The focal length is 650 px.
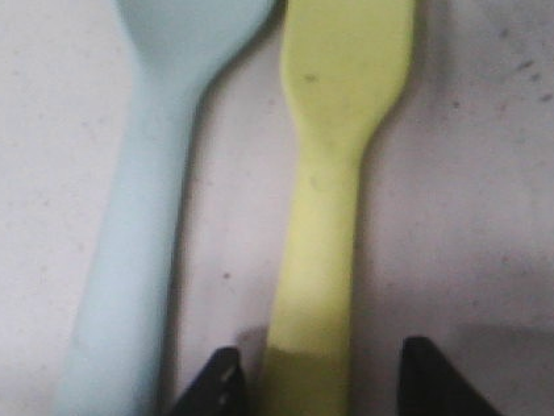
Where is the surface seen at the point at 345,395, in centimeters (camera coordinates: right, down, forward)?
(1.2, 3.3, 11.3)

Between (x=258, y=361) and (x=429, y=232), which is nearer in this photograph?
(x=258, y=361)

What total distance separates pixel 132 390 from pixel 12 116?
6.1cm

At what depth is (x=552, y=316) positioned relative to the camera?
126 millimetres

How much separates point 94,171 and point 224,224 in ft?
0.095

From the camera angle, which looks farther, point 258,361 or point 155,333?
point 155,333

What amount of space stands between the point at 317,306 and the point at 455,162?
4.2 cm

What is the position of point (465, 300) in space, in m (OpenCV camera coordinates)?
(0.038, 0.019, 0.129)

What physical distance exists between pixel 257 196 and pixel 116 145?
0.031m

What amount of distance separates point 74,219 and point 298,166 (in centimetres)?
4.8

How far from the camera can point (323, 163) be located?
0.122 m

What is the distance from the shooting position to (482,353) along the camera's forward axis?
0.127 meters

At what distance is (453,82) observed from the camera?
0.428 ft

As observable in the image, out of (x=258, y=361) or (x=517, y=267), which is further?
(x=517, y=267)

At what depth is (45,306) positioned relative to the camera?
0.134 meters

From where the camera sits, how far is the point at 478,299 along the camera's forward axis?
0.422ft

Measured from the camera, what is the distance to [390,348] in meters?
0.127

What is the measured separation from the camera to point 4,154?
5.43 inches

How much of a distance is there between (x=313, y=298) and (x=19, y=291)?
62 mm

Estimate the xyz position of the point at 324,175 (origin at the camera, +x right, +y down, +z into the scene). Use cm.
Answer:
(0.9, -0.6, 12.2)

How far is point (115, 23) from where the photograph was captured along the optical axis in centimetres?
13.6
